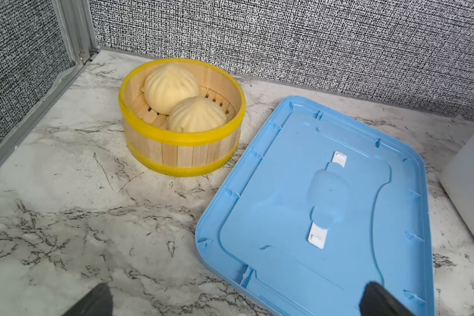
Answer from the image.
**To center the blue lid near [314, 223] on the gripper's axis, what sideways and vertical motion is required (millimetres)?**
97 mm to the right; 119 mm down.

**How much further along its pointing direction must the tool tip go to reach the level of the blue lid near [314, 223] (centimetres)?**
Approximately 17.3 cm.

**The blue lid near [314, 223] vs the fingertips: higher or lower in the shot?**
Higher.

